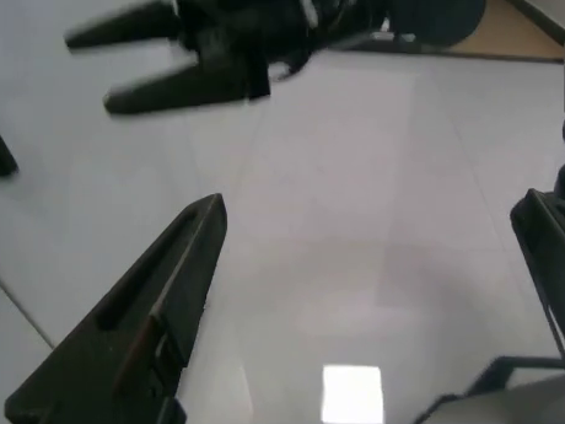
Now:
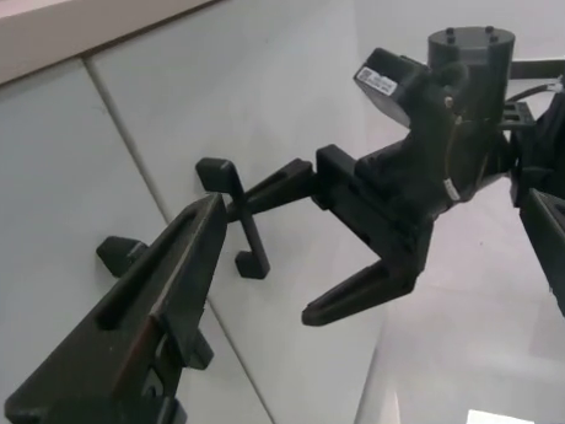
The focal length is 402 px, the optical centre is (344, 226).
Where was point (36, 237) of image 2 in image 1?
out of view
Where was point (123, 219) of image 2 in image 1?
out of view
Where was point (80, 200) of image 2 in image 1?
out of view
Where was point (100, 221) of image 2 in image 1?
out of view
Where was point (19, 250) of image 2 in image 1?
out of view
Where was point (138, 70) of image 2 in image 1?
out of view
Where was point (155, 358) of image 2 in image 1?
on the gripper
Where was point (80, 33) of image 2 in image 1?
out of view
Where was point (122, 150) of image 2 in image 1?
out of view
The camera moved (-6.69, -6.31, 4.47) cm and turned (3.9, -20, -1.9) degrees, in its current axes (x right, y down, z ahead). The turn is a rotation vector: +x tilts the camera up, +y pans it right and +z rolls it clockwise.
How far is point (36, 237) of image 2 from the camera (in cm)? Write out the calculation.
Same point in image 1: out of view, so can't triangulate
Estimated depth: about 16.8 cm
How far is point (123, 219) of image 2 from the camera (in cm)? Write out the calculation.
Same point in image 1: out of view, so can't triangulate
Estimated depth: about 21.3 cm
